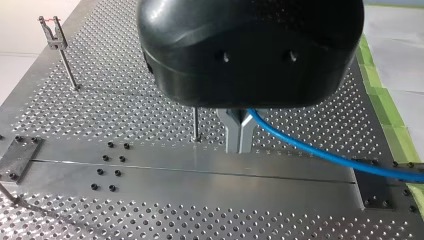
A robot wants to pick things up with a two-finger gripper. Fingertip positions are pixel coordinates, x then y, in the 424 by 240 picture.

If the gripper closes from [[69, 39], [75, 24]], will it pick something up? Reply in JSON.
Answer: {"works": false, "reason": "slips"}

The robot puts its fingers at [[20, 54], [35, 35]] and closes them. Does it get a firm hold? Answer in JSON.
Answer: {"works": false, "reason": "misses"}

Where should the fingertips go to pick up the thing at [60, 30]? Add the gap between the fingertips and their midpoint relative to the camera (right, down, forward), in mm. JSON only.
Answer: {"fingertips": [[40, 35], [65, 27]], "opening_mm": 47, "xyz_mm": [-301, -179, 571]}

